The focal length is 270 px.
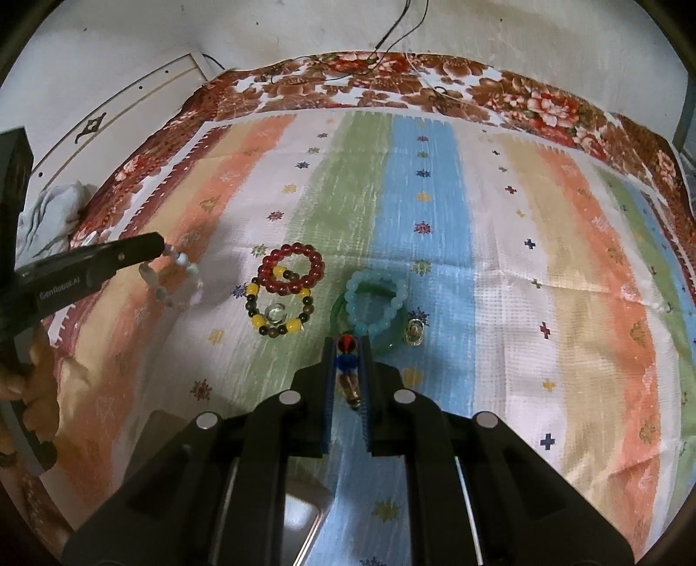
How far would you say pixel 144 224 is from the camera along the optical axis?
0.375 meters

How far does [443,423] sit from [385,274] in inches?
8.49

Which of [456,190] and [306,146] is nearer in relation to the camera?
[456,190]

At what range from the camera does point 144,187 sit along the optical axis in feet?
1.512

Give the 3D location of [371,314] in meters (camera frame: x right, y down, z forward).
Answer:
(0.022, 0.031, 0.254)

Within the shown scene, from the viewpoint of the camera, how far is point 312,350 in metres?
0.238

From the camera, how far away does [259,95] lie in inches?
25.39

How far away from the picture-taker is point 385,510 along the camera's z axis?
0.149 metres

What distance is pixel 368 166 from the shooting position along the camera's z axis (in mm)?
388

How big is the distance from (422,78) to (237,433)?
879mm

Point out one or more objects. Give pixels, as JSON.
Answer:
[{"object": "yellow-and-brown bead bracelet", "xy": [279, 314]}, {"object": "light blue bead bracelet", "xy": [376, 301]}, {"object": "green bangle", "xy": [370, 327]}, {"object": "pale grey-white bead bracelet", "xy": [174, 279]}]

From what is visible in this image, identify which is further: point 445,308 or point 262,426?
point 445,308

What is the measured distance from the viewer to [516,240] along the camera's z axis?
28.5 centimetres

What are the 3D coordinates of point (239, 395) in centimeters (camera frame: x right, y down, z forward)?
(-10.0, 10.5, 21.5)

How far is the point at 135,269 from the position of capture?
1.037ft

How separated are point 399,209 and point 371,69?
0.667 meters

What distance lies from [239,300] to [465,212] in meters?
0.296
